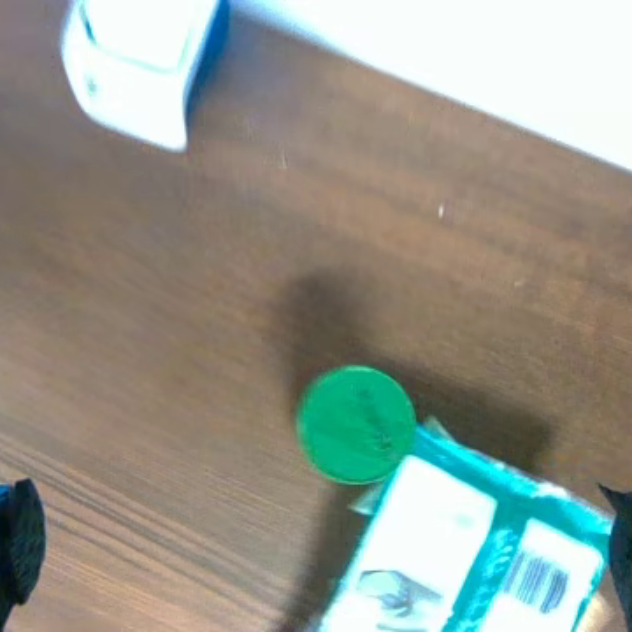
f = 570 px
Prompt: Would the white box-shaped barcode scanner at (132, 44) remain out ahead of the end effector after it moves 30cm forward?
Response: Yep

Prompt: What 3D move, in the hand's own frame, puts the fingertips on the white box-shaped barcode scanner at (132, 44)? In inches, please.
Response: 4.9in to the left, 3.1in up and 14.0in forward

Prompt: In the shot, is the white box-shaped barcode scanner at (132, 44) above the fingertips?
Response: Yep

